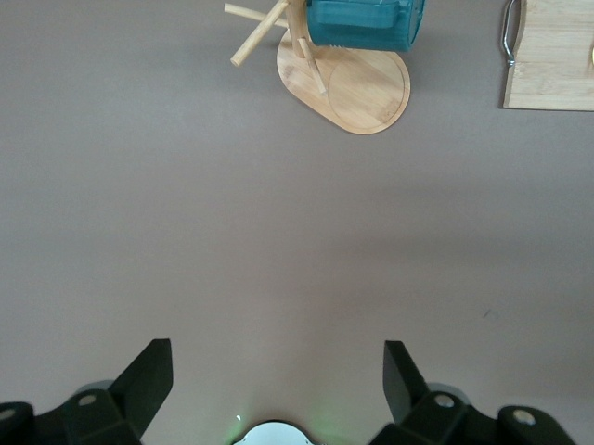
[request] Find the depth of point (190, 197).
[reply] ~61.8 cm
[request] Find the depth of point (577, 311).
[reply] ~65.0 cm
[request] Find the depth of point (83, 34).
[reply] ~56.2 cm
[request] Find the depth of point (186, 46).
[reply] ~56.3 cm
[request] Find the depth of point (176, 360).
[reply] ~69.4 cm
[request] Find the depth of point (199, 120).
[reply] ~58.8 cm
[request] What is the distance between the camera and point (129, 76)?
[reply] ~57.5 cm
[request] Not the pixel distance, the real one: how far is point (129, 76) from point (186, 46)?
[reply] ~10.5 cm
